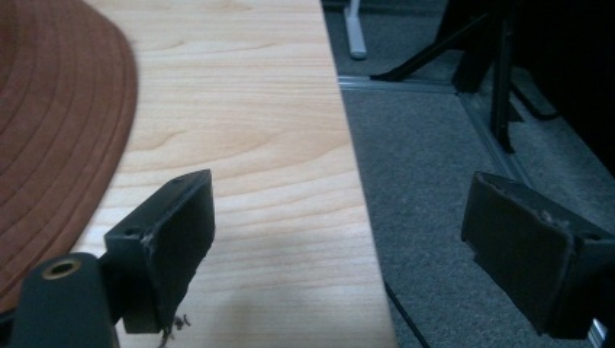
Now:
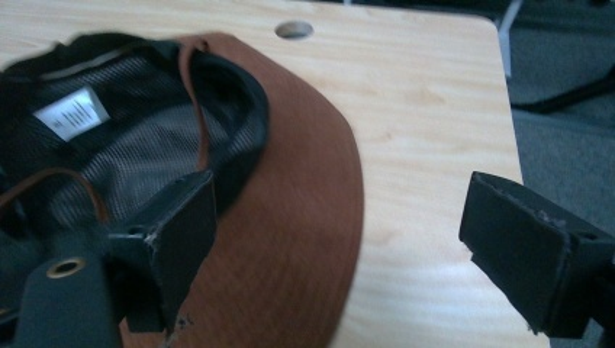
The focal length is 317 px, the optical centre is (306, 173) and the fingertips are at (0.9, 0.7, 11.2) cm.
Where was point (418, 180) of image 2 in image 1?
[213, 78]
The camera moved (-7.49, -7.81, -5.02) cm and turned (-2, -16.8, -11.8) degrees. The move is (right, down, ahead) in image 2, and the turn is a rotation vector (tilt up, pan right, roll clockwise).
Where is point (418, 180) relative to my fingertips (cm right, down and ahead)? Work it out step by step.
In image 1: (213, 78)
Lens distortion: small
With the camera's turn undone = (213, 78) rotated by (2, 16.8, 11.8) degrees = (329, 62)
Parallax in y = 62 - 180 = -118 px
Pixels from centre = 62 - 173 = -111 px
Depth = (focal length * move down - pixels from centre * move ahead) / parallax = (317 * (-7.81) - (-111) * (-5.02)) / (-118) = (-2475.77 - 557.22) / (-118) = -3032.99 / (-118) = 25.7 cm
Right of the camera = (x - centre x) * depth / focal length = (418 - 306) * 25.7 / 317 = 9.1 cm
Down from the camera = (y - centre y) * depth / focal length = (180 - 173) * 25.7 / 317 = 0.6 cm
Offset = (right, down, depth) - fingertips = (9.1, 0.6, 25.7) - (0.9, 0.7, 11.2) = (8.2, -0.1, 14.5) cm
Is that point where the fingertips would close? no
